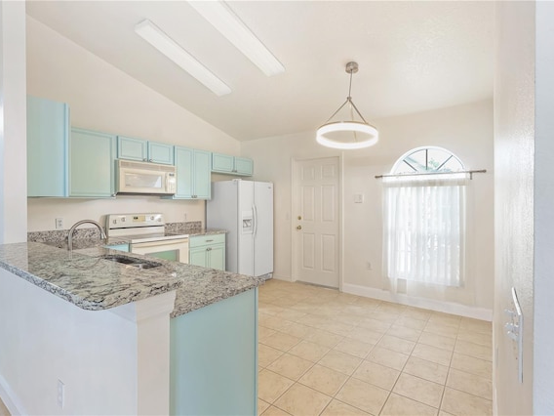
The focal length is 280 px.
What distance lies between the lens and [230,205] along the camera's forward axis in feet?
14.9

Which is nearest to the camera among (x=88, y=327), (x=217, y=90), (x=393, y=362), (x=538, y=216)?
(x=538, y=216)

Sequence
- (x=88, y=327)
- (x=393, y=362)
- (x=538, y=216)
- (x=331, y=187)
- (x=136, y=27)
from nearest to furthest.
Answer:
(x=538, y=216) < (x=88, y=327) < (x=393, y=362) < (x=136, y=27) < (x=331, y=187)

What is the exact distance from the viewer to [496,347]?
179cm

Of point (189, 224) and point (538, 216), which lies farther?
point (189, 224)

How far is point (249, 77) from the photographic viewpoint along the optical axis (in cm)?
347

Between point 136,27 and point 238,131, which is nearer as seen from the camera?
point 136,27

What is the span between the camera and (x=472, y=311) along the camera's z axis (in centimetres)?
335

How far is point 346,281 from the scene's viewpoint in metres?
4.31

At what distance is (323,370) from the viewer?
2341 millimetres

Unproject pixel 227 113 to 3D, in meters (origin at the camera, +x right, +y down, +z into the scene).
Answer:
(-0.76, -1.46, 4.41)

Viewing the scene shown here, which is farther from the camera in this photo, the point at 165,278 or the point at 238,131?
the point at 238,131

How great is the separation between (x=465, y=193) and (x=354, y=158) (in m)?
1.50

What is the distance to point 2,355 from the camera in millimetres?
1993

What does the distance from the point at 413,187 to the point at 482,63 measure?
1.49 meters

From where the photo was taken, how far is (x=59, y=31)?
3.25m

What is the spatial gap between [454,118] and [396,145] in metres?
0.71

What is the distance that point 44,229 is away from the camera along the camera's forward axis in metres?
3.19

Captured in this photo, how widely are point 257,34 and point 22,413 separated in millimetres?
3361

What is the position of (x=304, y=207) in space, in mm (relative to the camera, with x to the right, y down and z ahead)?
(478, -9, 4848)

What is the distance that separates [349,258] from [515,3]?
3.85 m

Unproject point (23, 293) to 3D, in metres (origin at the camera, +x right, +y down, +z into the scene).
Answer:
(-1.48, 0.50, 1.69)

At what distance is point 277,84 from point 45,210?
119 inches
